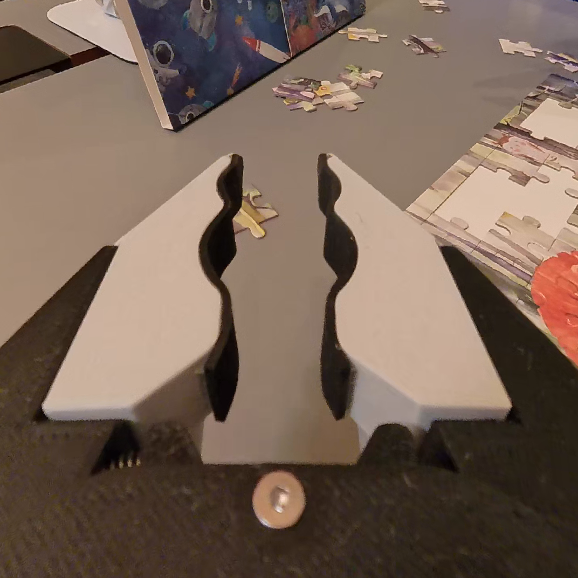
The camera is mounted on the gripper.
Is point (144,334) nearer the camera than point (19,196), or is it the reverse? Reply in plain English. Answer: It's point (144,334).
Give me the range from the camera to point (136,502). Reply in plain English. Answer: Looks like 5.6 cm.
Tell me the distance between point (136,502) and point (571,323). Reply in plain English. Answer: That's roughly 22.8 cm.
